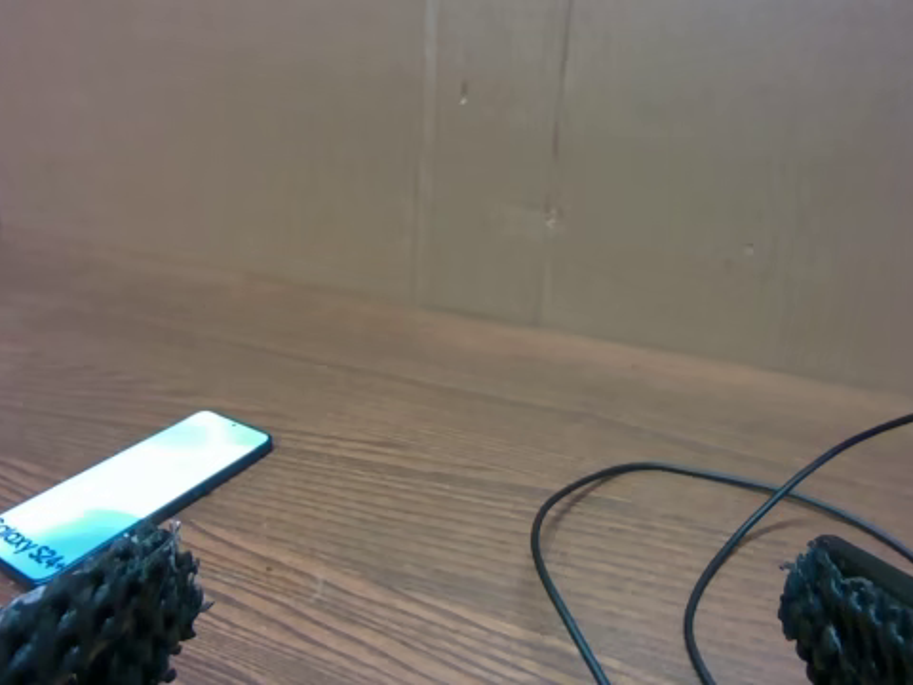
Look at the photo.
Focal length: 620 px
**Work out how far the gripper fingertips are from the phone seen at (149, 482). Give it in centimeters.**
37.4

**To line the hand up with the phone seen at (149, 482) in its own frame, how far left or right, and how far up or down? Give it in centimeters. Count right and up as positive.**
[-22.7, -17.3]

